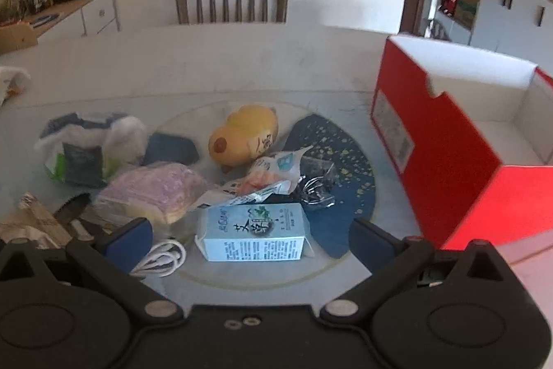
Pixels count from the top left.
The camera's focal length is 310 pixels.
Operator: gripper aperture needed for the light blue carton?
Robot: Roughly 42 millimetres.
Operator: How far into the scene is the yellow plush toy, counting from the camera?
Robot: Roughly 265 millimetres.
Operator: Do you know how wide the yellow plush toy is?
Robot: Roughly 45 millimetres.
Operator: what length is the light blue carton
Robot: Roughly 78 millimetres.
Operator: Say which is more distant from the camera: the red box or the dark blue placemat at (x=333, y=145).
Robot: The dark blue placemat.
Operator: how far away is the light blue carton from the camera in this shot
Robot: Roughly 199 millimetres.
